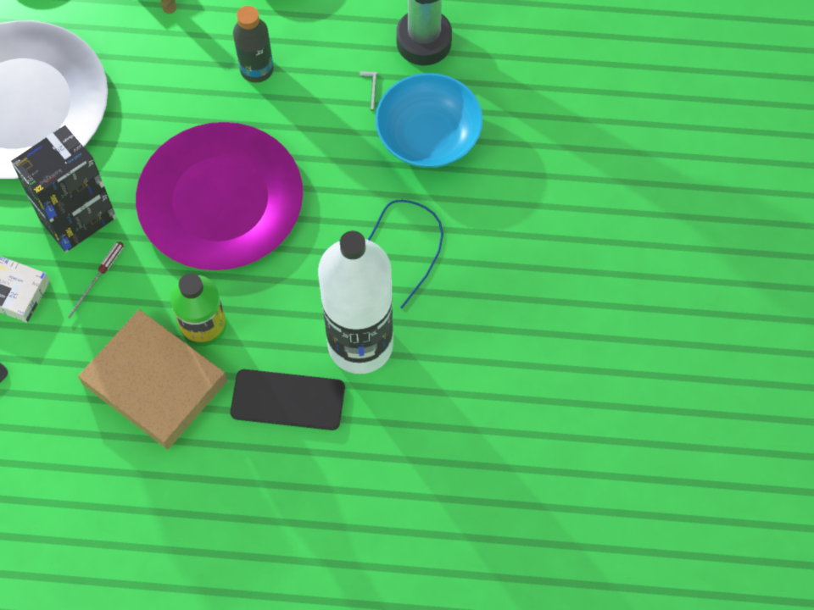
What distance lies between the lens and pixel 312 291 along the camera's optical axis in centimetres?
205.8

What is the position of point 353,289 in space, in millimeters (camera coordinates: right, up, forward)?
(-64, 19, 1782)

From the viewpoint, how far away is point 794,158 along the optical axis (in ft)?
7.017

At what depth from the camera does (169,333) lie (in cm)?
199.6

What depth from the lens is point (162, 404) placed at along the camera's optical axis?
195.6 centimetres

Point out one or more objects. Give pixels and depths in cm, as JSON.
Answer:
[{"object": "bottle", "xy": [198, 309], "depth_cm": 193.3}, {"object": "phone", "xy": [287, 399], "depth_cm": 198.6}]

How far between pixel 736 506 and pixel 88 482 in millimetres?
836

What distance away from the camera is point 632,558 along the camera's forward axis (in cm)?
190.8

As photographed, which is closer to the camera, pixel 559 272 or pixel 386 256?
pixel 386 256

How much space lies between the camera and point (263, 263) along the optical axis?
2075mm

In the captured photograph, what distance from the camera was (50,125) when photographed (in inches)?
84.93

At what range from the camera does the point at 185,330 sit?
199.0 centimetres

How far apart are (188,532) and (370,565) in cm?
23.7

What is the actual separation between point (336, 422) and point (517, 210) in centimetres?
40.1

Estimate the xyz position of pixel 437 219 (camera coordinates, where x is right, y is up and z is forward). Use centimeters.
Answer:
(4.3, 12.0, 209.8)

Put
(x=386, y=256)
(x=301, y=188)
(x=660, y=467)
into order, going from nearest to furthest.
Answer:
1. (x=386, y=256)
2. (x=660, y=467)
3. (x=301, y=188)

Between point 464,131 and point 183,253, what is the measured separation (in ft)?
1.423

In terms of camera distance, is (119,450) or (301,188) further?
(301,188)
